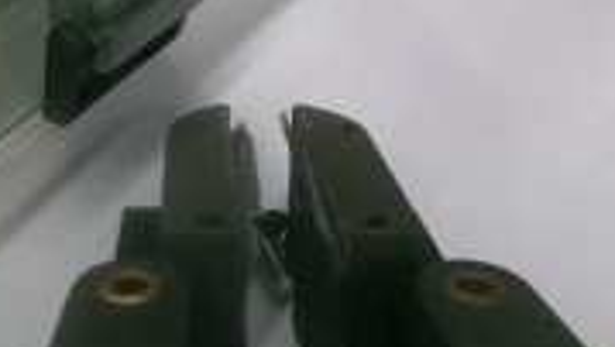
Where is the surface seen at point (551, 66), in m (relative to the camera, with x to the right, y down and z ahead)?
(0.045, -0.020, 0.148)

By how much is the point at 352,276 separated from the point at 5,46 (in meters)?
0.050

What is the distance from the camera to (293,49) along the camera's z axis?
0.133m

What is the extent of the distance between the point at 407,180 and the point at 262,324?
0.132 ft

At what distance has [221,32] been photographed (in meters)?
0.131

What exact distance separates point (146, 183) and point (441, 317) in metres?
0.060

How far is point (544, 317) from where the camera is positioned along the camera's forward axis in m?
0.068

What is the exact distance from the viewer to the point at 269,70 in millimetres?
130

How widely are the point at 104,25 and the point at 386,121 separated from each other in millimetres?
57

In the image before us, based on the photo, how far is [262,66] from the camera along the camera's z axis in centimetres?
13.0

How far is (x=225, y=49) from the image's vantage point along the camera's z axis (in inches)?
5.08

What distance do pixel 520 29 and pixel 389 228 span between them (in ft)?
0.289

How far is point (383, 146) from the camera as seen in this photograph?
0.128m

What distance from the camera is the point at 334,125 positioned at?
3.67 inches

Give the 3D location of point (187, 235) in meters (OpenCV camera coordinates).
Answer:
(-0.012, 0.006, 0.071)

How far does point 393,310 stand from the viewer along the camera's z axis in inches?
2.95

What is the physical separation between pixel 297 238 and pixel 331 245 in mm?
15

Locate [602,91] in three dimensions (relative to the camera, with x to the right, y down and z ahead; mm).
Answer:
(54, -16, 148)
